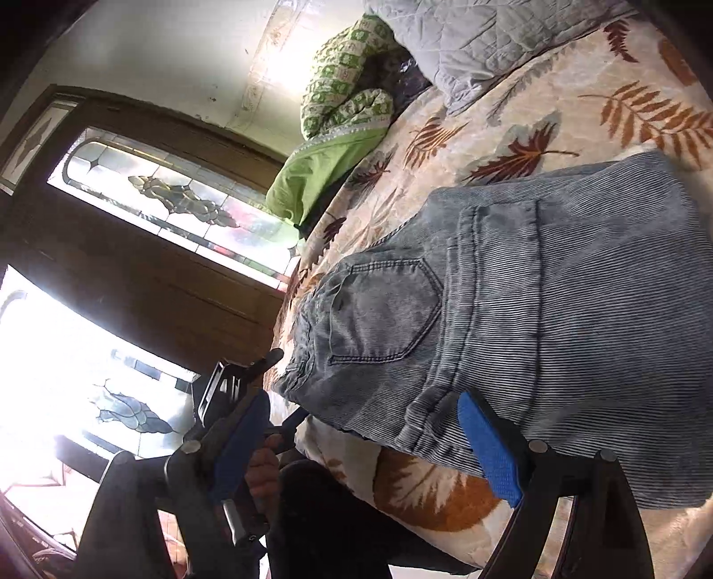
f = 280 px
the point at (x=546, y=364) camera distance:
11 centimeters
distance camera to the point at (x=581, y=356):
10 centimeters
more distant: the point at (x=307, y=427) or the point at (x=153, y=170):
the point at (x=153, y=170)
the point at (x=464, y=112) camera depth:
33 centimeters
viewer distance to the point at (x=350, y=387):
24 centimeters
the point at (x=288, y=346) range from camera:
53 centimeters
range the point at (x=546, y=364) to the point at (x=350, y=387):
17 centimeters
